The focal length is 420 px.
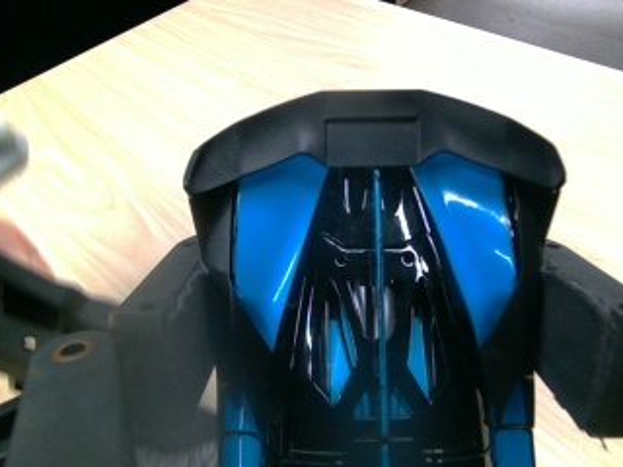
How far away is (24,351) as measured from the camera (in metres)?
0.117

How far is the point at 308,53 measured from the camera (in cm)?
39.7

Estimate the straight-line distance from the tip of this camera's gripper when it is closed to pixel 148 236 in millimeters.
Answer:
209

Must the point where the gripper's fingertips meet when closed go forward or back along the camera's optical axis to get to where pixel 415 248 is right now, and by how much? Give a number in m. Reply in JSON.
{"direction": "back", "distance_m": 0.037}

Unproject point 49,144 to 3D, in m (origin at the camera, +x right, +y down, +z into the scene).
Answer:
(-0.220, -0.074, 0.361)

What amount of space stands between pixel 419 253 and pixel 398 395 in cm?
2.5

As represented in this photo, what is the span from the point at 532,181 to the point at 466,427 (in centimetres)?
4.4

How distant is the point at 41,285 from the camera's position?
0.125 m

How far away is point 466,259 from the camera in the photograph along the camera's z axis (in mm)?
73

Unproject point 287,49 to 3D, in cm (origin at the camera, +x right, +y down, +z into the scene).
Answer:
(-2.3, -17.7, 40.6)

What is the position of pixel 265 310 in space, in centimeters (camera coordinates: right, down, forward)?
(-0.8, 1.3, 7.4)

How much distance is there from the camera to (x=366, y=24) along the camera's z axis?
1.366 feet

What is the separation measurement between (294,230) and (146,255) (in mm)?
220

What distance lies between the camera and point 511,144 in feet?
0.232

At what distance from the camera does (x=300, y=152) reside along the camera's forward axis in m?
0.079

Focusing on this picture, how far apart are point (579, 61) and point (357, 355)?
0.374m

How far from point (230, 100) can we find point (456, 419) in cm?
34.1

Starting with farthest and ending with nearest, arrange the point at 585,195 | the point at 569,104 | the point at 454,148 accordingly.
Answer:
1. the point at 569,104
2. the point at 585,195
3. the point at 454,148

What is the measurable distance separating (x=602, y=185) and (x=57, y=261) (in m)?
0.353

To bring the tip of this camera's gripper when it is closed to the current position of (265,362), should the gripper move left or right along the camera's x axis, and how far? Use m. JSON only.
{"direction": "left", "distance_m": 0.021}

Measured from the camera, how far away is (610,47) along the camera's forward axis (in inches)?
51.79

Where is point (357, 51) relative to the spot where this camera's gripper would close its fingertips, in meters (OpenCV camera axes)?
(0.030, -0.174, 0.275)

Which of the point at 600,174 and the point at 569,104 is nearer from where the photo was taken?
the point at 600,174

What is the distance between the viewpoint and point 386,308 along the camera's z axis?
75mm

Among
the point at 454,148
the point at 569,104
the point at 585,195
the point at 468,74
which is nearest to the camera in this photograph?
the point at 454,148

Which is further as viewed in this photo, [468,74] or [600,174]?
[468,74]

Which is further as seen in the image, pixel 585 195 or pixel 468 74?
pixel 468 74
